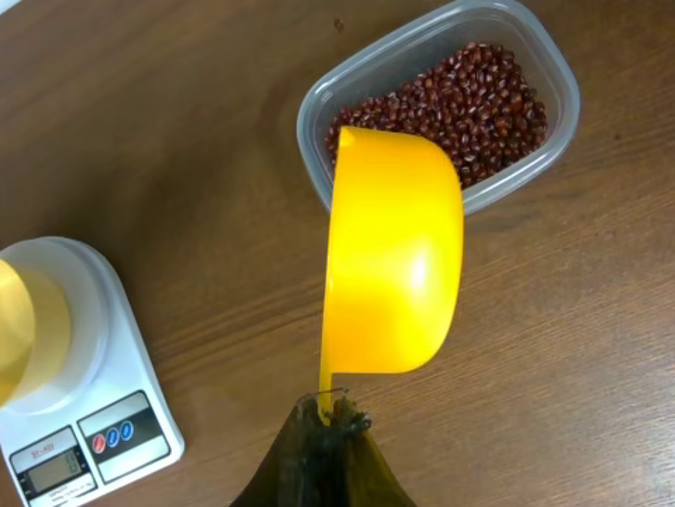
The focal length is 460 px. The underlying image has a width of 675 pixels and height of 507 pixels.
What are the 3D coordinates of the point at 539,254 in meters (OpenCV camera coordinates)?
(0.142, 0.001, 0.323)

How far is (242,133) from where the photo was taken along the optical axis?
388mm

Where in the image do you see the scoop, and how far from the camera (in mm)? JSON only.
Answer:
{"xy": [391, 254], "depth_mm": 97}

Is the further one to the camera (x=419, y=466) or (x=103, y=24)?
(x=103, y=24)

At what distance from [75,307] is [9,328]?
6.6 cm

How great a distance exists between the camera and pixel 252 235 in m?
0.37

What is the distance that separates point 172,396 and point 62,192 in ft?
0.72

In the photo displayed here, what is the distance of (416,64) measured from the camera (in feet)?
1.01

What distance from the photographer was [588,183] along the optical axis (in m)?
0.32

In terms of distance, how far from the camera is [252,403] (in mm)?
358

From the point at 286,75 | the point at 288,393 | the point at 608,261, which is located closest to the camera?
the point at 608,261

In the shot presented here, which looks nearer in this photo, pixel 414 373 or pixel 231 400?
pixel 414 373

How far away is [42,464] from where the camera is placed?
0.37 m

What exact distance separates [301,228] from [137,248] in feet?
0.50

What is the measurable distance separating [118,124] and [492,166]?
334 millimetres

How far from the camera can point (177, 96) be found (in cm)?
40.7

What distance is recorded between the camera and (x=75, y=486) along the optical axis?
0.37 meters

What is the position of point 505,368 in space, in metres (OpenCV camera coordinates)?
(0.117, 0.080, 0.319)
